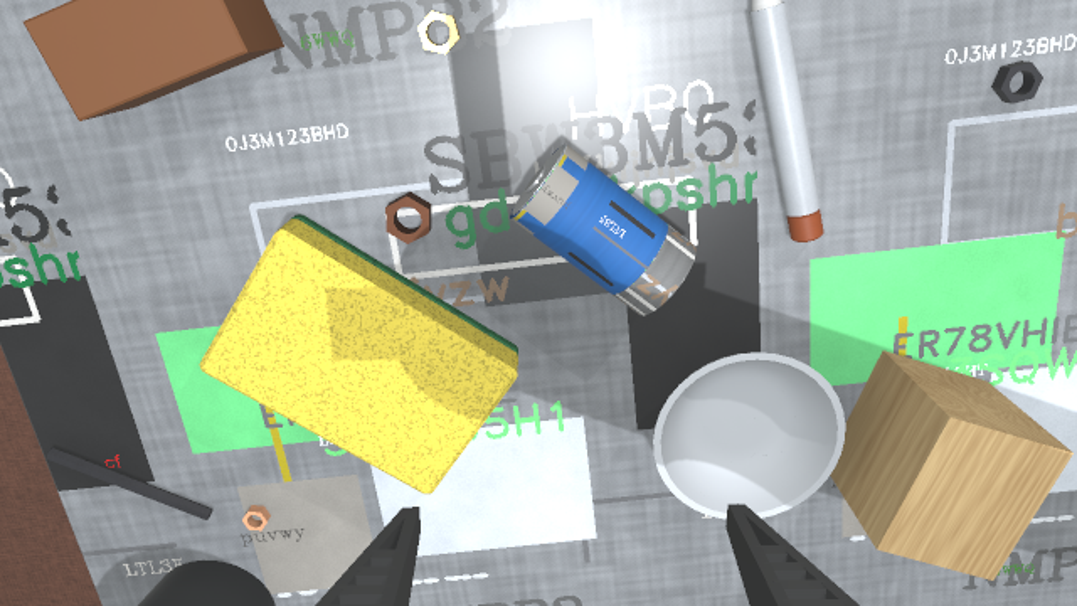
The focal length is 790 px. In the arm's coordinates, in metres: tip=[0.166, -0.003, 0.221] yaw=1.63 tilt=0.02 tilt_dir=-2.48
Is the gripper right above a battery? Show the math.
Battery: pixel (604, 231)
Going straight down, the gripper lands at: (557, 302)
Offset right in the picture ≈ 0.015 m
Offset up in the picture ≈ 0.038 m
Picture right, in the arm's axes = (cos(yaw), sin(yaw)) = (cos(1.63), sin(1.63)) = (-0.059, 0.998)
Picture up, in the arm's axes = (-sin(yaw), cos(yaw)) = (-0.998, -0.059)
Move = offset right × picture right + offset up × picture up = 0.015 × (-0.059, 0.998) + 0.038 × (-0.998, -0.059) = (-0.039, 0.013) m
New position = tip + move = (0.166, -0.003) + (-0.039, 0.013) = (0.127, 0.010) m
Distance to move = √((-0.039)² + 0.013²) = 0.041 m
Lined up (within 0.02 m)? 0.041 ≥ 0.02, so no
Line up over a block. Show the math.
Block: pixel (944, 467)
Going straight down, the gripper lands at: (557, 302)
Offset right in the picture ≈ 0.135 m
Offset up in the picture ≈ -0.042 m
Picture right, in the arm's axes = (cos(yaw), sin(yaw)) = (cos(1.63), sin(1.63)) = (-0.059, 0.998)
Picture up, in the arm's axes = (-sin(yaw), cos(yaw)) = (-0.998, -0.059)
Move = offset right × picture right + offset up × picture up = 0.135 × (-0.059, 0.998) + (-0.042) × (-0.998, -0.059) = (0.034, 0.137) m
New position = tip + move = (0.166, -0.003) + (0.034, 0.137) = (0.200, 0.134) m
Distance to move = √(0.034² + 0.137²) = 0.141 m
Lined up to begin with (within 0.02 m)? 0.141 ≥ 0.02, so no
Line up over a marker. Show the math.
Marker: pixel (786, 118)
Going straight down, the gripper lands at: (557, 302)
Offset right in the picture ≈ 0.080 m
Offset up in the picture ≈ 0.073 m
Picture right, in the arm's axes = (cos(yaw), sin(yaw)) = (cos(1.63), sin(1.63)) = (-0.059, 0.998)
Picture up, in the arm's axes = (-sin(yaw), cos(yaw)) = (-0.998, -0.059)
Move = offset right × picture right + offset up × picture up = 0.080 × (-0.059, 0.998) + 0.073 × (-0.998, -0.059) = (-0.078, 0.076) m
New position = tip + move = (0.166, -0.003) + (-0.078, 0.076) = (0.088, 0.073) m
Distance to move = √((-0.078)² + 0.076²) = 0.109 m
Lined up to begin with (within 0.02 m)? 0.109 ≥ 0.02, so no
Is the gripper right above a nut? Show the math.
Nut: pixel (401, 229)
Going straight down, the gripper lands at: (557, 302)
Offset right in the picture ≈ -0.059 m
Offset up in the picture ≈ 0.032 m
Picture right, in the arm's axes = (cos(yaw), sin(yaw)) = (cos(1.63), sin(1.63)) = (-0.059, 0.998)
Picture up, in the arm's axes = (-sin(yaw), cos(yaw)) = (-0.998, -0.059)
Move = offset right × picture right + offset up × picture up = -0.059 × (-0.059, 0.998) + 0.032 × (-0.998, -0.059) = (-0.028, -0.061) m
New position = tip + move = (0.166, -0.003) + (-0.028, -0.061) = (0.138, -0.064) m
Distance to move = √((-0.028)² + (-0.061)²) = 0.067 m
Lined up (within 0.02 m)? 0.067 ≥ 0.02, so no
